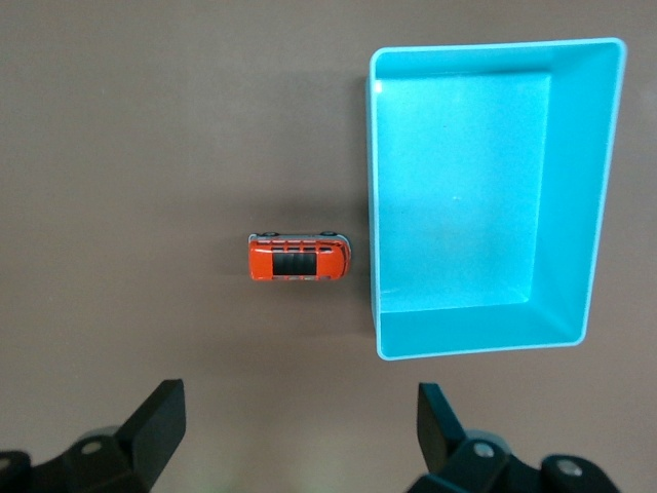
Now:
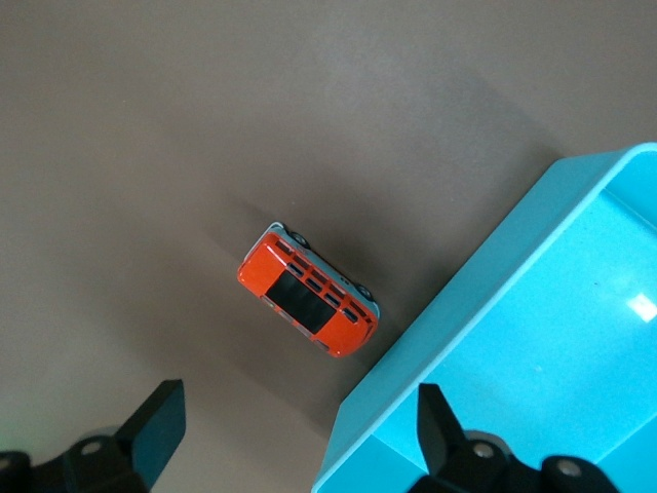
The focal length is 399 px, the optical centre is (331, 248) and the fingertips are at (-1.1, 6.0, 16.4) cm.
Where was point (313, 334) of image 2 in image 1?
[315, 275]
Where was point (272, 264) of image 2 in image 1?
[264, 256]
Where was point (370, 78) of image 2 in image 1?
[235, 120]
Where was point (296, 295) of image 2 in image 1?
[288, 261]
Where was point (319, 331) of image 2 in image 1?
[317, 270]
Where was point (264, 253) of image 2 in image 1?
[255, 254]
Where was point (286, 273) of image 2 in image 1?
[274, 254]
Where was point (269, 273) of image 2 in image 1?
[266, 262]
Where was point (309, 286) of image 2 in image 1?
[291, 251]
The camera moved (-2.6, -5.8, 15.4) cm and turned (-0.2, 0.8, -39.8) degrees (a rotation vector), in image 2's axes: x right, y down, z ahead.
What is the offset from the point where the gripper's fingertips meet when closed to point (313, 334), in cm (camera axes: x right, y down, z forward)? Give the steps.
Same point in image 1: (315, 275)
Lens distortion: small
Without the rotation = (315, 275) rotated by (0.2, -0.8, 39.8) degrees = (297, 255)
Disparity in y = 255 - 334 = -79 px
Pixels from centre = 255 - 248 = 7 px
Depth = (focal length * move down - pixels from centre * move ahead) / disparity = (399 * (-5.8) - 7 * 15.4) / (-79) = (-2314.2 - 107.8) / (-79) = -2422 / (-79) = 30.7 cm
Right of the camera = (x - centre x) * depth / focal length = (313 - 331) * 30.7 / 399 = -1.4 cm
Down from the camera = (y - centre y) * depth / focal length = (334 - 248) * 30.7 / 399 = 6.6 cm
Offset = (right, down, depth) - fingertips = (-1.4, 6.6, 30.7) - (-1.1, 6.0, 16.4) = (-0.3, 0.6, 14.3) cm
Between the fingers? no
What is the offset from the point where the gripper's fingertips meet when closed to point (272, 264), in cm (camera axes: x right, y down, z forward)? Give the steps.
Same point in image 1: (264, 256)
Lens distortion: small
Without the rotation = (264, 256) rotated by (0.2, -0.8, 39.8) degrees = (270, 208)
Disparity in y = 208 - 264 = -56 px
Pixels from centre = 208 - 248 = -40 px
Depth = (focal length * move down - pixels from centre * move ahead) / disparity = (399 * (-5.8) - (-40) * 15.4) / (-56) = (-2314.2 - (-616)) / (-56) = -1698.2 / (-56) = 30.3 cm
Right of the camera = (x - centre x) * depth / focal length = (272 - 331) * 30.3 / 399 = -4.5 cm
Down from the camera = (y - centre y) * depth / focal length = (264 - 248) * 30.3 / 399 = 1.2 cm
Offset = (right, down, depth) - fingertips = (-4.5, 1.2, 30.3) - (-1.1, 6.0, 16.4) = (-3.4, -4.8, 13.9) cm
Between the fingers? no
